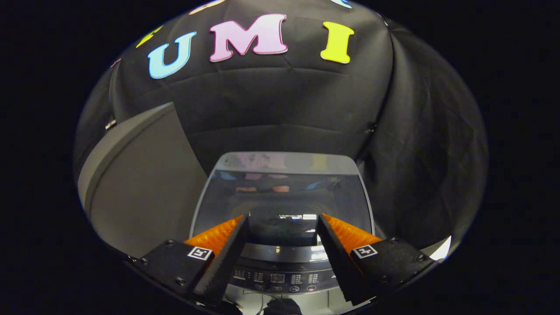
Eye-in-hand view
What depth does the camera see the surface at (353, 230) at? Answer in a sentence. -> In camera coordinates, the surface at (353, 230) has a depth of 101 mm.
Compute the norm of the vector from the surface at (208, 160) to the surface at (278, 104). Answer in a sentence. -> Measured point to point, the surface at (208, 160) and the surface at (278, 104) are 638 mm apart.
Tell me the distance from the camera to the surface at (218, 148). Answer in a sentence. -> From the lens, the surface at (218, 148) is about 849 mm away.
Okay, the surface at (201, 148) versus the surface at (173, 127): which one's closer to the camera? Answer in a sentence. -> Of the surface at (201, 148) and the surface at (173, 127), nearest the camera position is the surface at (173, 127).
